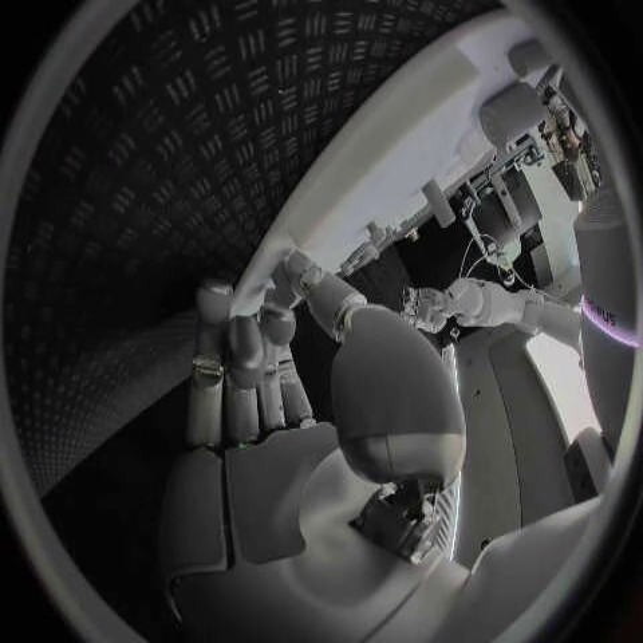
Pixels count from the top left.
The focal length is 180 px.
Given pixel (158,366) and the board at (403,149), return the one farther from the camera.
Between pixel (158,366) and the board at (403,149), the one lying at greater depth is pixel (158,366).
Find the distance between pixel (174,213) and the camera. [m]
Pixel (174,213) lies at roughly 0.043 m from the camera.
I want to know how far the board at (403,149) is from pixel (174,213). [m]
The segment joining the board at (403,149) and pixel (174,213) has a length of 0.087 m.
From this vantage point, how far off is pixel (193,314)? [m]
The range from the camera to pixel (193,314) is 0.103 m.
How far from the camera would you say pixel (442,219) is? [m]
In camera coordinates, pixel (442,219) has a depth of 0.133 m.
Calculate the distance from pixel (323,156) to pixel (193,314). [m]
Pixel (323,156) and pixel (193,314) are 0.107 m apart.
How much distance separates the camera from pixel (236,286)? [m]
From the lens, pixel (236,286) is about 0.119 m away.
How far do you reckon pixel (442,219) is from pixel (236,286)? [m]
The actual distance between pixel (442,219) and pixel (236,286) is close to 0.183 m.
